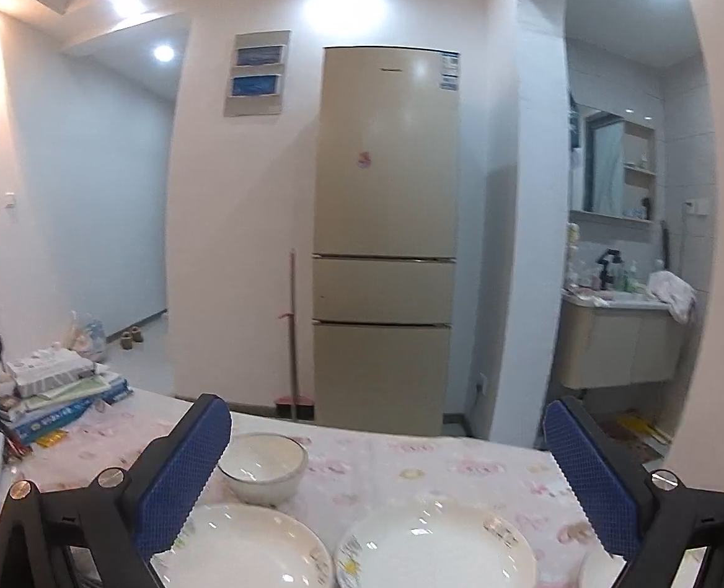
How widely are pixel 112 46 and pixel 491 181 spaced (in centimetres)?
282.3

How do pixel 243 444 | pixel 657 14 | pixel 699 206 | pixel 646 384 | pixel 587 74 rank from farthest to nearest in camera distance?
pixel 646 384 > pixel 587 74 > pixel 699 206 > pixel 657 14 > pixel 243 444

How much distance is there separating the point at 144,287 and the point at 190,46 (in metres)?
2.48

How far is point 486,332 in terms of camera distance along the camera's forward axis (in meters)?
1.74

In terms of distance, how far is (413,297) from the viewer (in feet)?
4.58

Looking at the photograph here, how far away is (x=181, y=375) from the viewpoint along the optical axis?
2010 mm

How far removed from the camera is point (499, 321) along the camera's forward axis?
61.57 inches

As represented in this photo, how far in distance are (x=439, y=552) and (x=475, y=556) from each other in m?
0.04

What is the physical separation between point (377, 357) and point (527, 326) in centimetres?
63.3

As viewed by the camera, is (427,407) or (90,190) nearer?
(427,407)

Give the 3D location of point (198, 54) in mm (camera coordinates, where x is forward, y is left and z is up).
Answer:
(1710, 961, 1351)

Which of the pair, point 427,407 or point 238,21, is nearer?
point 427,407

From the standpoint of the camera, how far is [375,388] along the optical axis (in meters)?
1.46

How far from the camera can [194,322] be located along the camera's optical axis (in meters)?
1.95

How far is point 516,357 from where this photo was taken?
4.916ft

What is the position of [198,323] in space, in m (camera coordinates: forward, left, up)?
(1.945, 0.893, -0.160)

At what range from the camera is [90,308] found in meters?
2.60

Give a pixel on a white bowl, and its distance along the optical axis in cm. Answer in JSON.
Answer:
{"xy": [263, 467], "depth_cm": 47.3}
